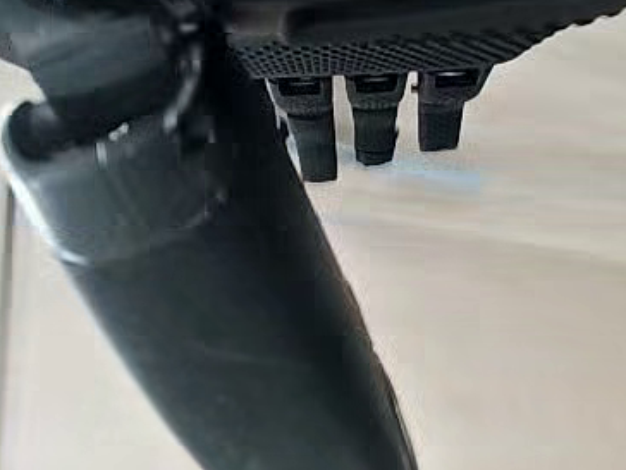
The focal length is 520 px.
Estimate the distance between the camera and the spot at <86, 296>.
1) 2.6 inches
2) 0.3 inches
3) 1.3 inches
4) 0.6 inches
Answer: 1
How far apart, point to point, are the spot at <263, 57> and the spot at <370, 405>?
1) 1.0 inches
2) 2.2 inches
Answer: 2
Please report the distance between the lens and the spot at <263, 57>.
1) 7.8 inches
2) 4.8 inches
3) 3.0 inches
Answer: 3
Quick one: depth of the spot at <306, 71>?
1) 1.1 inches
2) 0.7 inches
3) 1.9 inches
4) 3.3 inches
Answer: 4
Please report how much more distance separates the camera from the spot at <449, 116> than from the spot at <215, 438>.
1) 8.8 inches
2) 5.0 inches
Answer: 2
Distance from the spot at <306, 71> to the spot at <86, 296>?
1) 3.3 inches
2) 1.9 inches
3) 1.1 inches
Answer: 2
